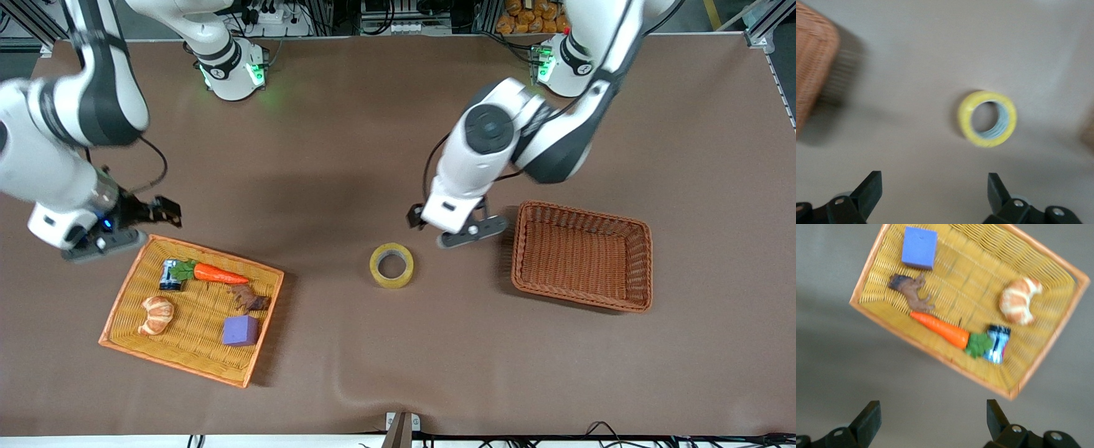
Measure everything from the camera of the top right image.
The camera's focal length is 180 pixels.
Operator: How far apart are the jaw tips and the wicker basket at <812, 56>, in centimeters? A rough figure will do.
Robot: 34 centimeters
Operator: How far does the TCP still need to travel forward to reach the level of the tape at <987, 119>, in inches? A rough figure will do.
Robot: 9 inches
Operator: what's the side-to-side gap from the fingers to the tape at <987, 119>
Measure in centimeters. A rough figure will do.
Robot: right 10 centimeters
